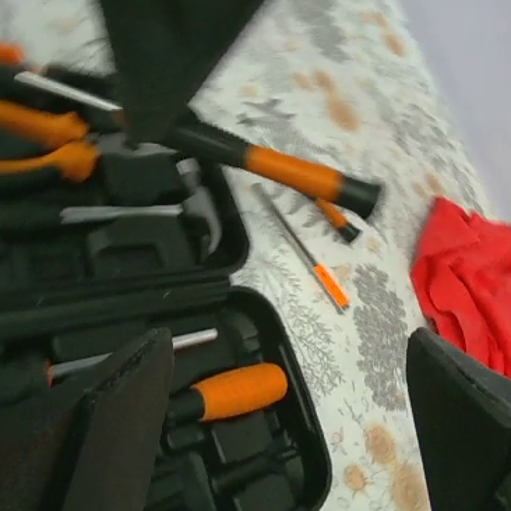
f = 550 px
Query: I'd like the distance from the camera to the orange-and-black handle seen at [233, 393]. Answer in millimeters.
Result: 310 mm.
Query: Exercise: find the lateral displacement from the fingertips to the orange-and-black handle seen at [233, 393]. Answer in millimeters.
Result: Left 31 mm.
